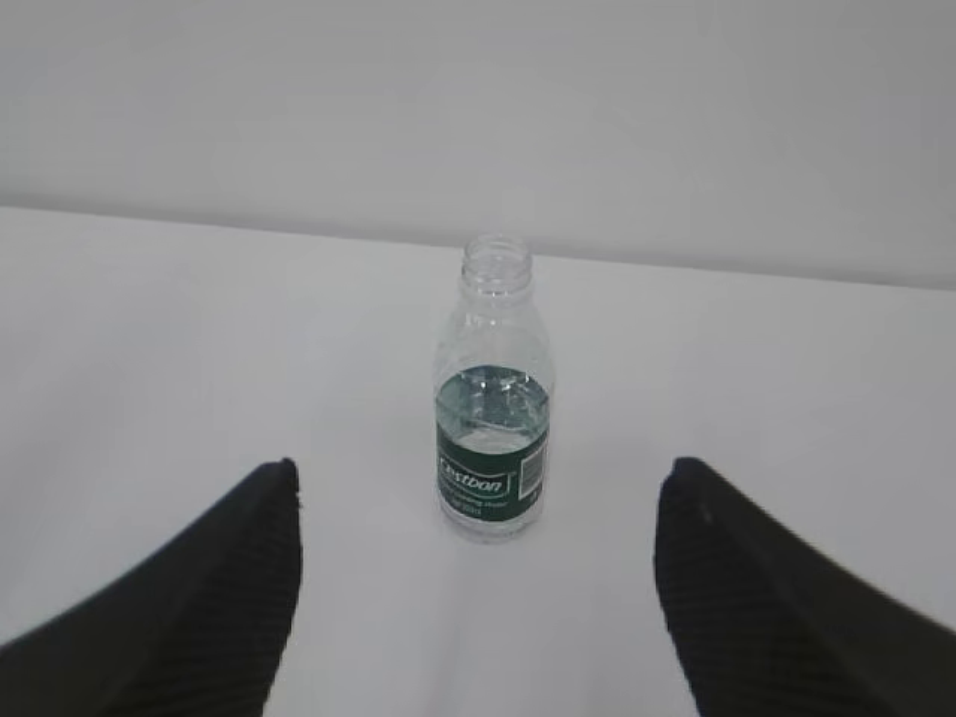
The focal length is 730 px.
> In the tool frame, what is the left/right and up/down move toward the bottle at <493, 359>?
right: 12mm, down: 72mm
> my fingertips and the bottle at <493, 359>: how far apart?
204mm
